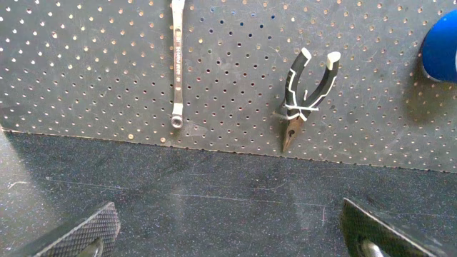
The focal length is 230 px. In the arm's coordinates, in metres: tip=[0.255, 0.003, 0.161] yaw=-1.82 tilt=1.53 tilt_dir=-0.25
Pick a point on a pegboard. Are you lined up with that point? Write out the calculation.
Pegboard: pixel (85, 64)
Going straight down, the gripper lands: below the image
Offset right in the image ≈ -0.207 m
Offset up in the image ≈ 0.243 m
Image right, in the arm's axes = (cos(yaw), sin(yaw)) = (cos(-1.82), sin(-1.82)) = (-0.247, -0.969)
Image up, in the arm's axes = (-sin(yaw), cos(yaw)) = (0.969, -0.247)
Move = offset right · image right + offset up · image up = -0.207 · (-0.247, -0.969) + 0.243 · (0.969, -0.247) = (0.287, 0.141) m
New position = tip + move = (0.255, 0.003) + (0.287, 0.141) = (0.542, 0.144) m
Distance to move = √(0.287² + 0.141²) = 0.320 m
Lined up (within 0.02 m)? 0.320 ≥ 0.02, so no
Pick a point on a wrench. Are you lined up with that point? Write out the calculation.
Wrench: pixel (176, 64)
Going straight down, the gripper lands: below the image
Offset right in the image ≈ -0.078 m
Offset up in the image ≈ 0.239 m
Image right, in the arm's axes = (cos(yaw), sin(yaw)) = (cos(-1.82), sin(-1.82)) = (-0.247, -0.969)
Image up, in the arm's axes = (-sin(yaw), cos(yaw)) = (0.969, -0.247)
Move = offset right · image right + offset up · image up = -0.078 · (-0.247, -0.969) + 0.239 · (0.969, -0.247) = (0.251, 0.017) m
New position = tip + move = (0.255, 0.003) + (0.251, 0.017) = (0.506, 0.020) m
Distance to move = √(0.251² + 0.017²) = 0.252 m
Lined up (within 0.02 m)? 0.252 ≥ 0.02, so no
